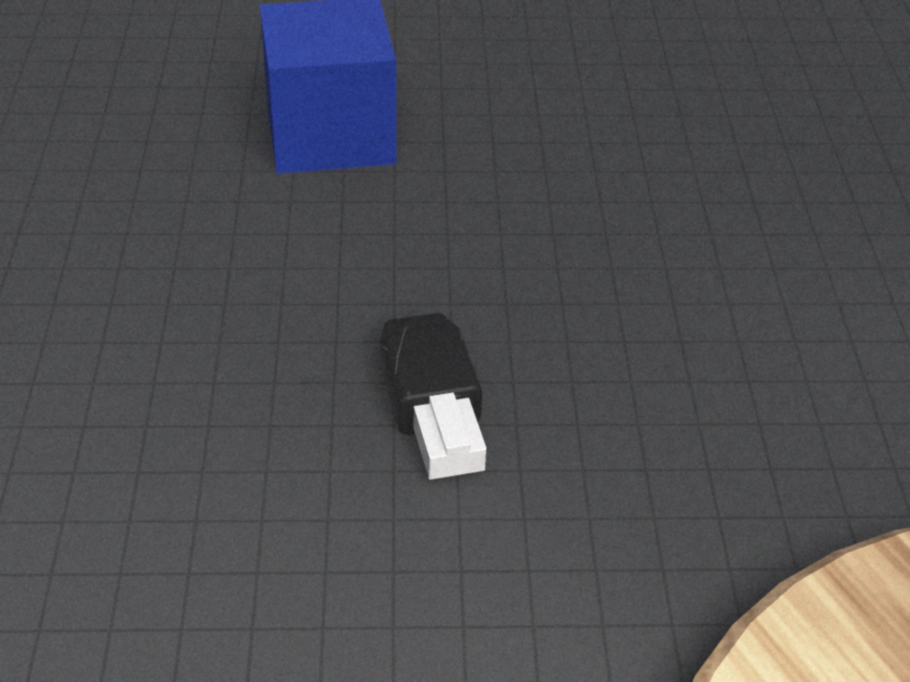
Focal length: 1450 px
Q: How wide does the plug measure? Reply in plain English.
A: It's about 0.019 m across.
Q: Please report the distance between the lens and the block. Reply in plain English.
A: 0.356 m from the camera.
